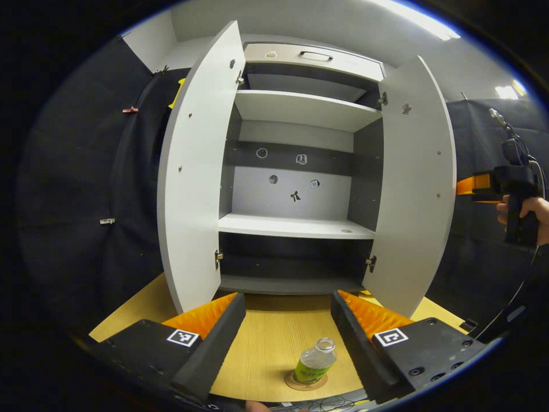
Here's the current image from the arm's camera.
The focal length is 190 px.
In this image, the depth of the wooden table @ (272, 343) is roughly 37.7 cm.
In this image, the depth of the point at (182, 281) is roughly 26.2 cm.
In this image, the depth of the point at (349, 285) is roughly 51.2 cm.
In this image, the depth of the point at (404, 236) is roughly 36.3 cm.
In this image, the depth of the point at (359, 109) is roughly 48.8 cm.
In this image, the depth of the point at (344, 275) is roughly 59.0 cm.
